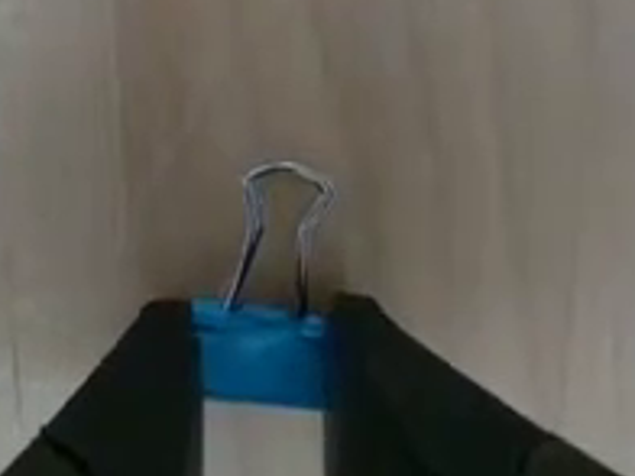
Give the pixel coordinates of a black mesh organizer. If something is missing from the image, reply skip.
skip

